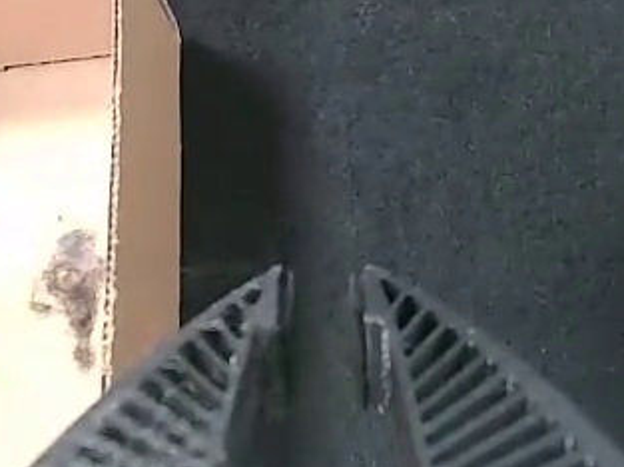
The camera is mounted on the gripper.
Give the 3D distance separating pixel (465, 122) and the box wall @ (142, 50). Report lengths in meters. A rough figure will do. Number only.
0.08
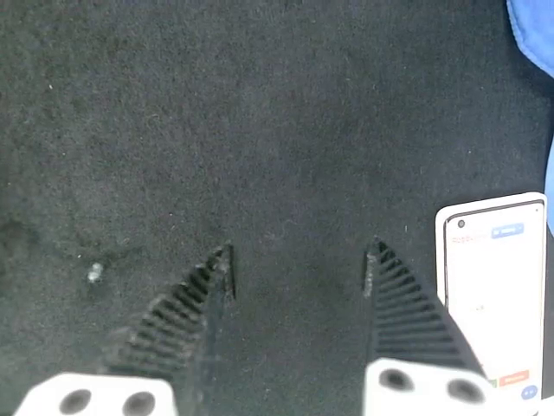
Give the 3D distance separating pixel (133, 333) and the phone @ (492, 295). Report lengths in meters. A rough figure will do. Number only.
0.23
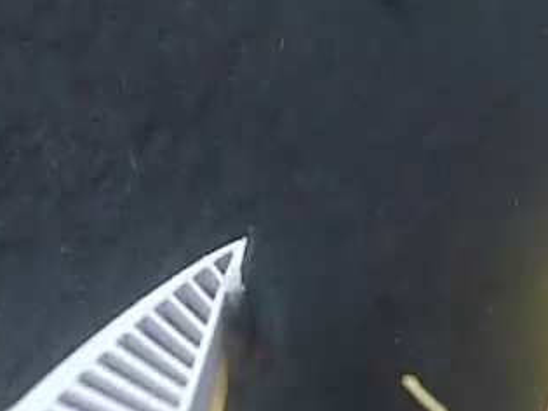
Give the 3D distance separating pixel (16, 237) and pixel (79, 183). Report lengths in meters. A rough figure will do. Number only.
0.02
